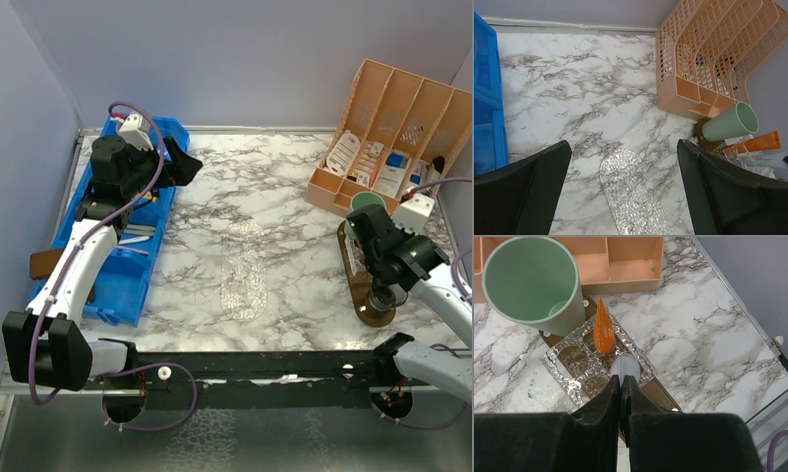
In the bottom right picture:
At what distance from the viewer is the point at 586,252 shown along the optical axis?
315 mm

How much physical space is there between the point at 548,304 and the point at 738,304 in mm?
334

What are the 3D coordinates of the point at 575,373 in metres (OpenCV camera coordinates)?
(-0.064, 0.020, 0.218)

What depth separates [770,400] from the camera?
342 millimetres

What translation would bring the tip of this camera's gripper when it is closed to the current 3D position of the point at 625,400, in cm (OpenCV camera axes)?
(0.4, 0.4, -5.3)

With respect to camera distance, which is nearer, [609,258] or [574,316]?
[574,316]

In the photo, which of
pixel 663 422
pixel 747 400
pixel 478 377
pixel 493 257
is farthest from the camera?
pixel 747 400

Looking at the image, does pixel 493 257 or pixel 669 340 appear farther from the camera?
pixel 669 340

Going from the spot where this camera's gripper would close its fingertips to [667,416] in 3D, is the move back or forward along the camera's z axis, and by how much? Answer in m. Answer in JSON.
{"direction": "back", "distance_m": 0.115}

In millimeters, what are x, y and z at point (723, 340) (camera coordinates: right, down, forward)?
(165, -28, 347)

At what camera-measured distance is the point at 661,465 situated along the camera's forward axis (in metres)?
0.029

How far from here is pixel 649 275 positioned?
34.8 cm

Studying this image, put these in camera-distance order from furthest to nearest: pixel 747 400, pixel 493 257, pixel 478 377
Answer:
pixel 747 400 → pixel 478 377 → pixel 493 257

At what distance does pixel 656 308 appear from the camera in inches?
13.56

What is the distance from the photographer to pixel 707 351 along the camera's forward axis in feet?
1.125

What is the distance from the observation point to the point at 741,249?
1.113 feet

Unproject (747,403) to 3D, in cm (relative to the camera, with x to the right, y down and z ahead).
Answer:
(20.4, 8.5, 33.9)

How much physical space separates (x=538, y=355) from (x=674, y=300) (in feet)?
0.840

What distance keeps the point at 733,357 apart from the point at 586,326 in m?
0.266

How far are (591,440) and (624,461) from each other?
0.305m

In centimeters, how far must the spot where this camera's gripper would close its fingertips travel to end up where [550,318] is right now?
8.8

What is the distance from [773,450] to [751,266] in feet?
0.986

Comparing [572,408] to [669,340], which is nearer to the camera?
[572,408]

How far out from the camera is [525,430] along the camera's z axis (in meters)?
0.033

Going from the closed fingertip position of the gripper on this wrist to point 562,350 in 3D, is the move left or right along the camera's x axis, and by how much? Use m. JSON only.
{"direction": "left", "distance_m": 0.072}

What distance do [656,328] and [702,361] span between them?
0.101 metres

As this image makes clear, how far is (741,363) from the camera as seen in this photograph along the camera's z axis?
0.345 meters
